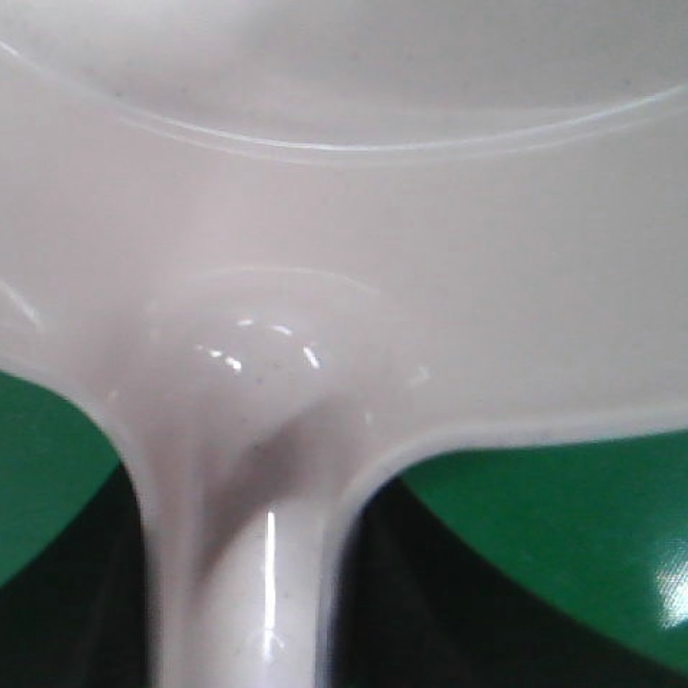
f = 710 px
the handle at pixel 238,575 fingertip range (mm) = 18
